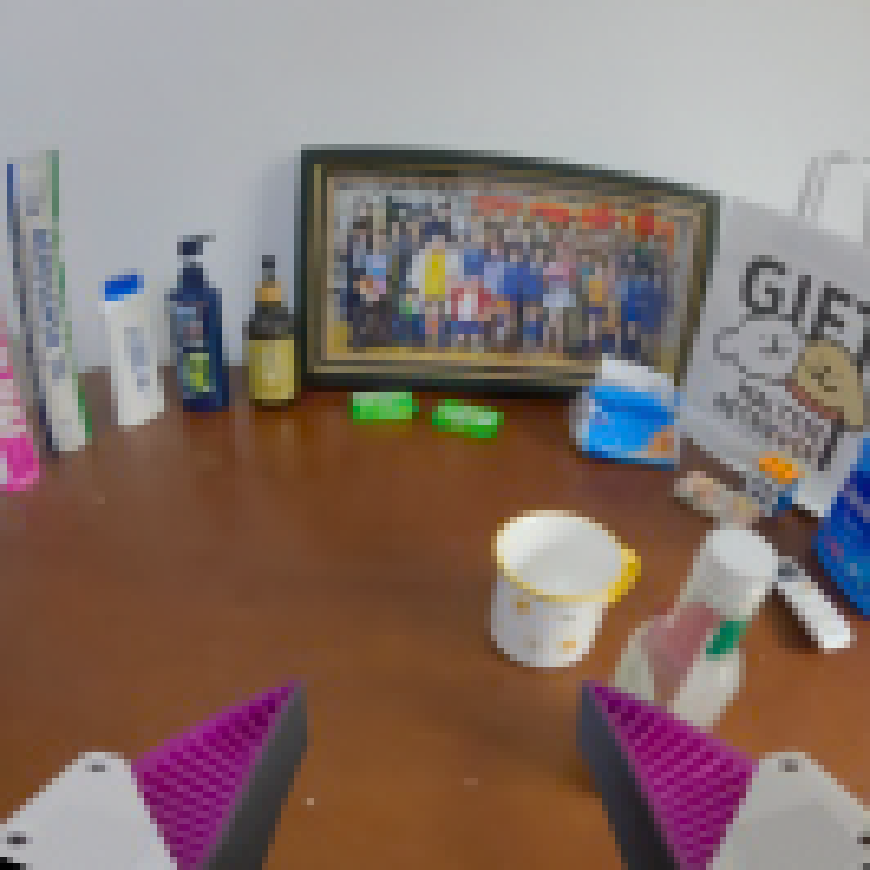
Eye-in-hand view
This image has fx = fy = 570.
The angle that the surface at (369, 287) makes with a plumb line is 11 degrees.
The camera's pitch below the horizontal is 30 degrees.
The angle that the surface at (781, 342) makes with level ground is 88 degrees.
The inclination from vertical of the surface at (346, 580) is 90 degrees.
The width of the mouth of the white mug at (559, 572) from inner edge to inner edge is 87 millimeters.
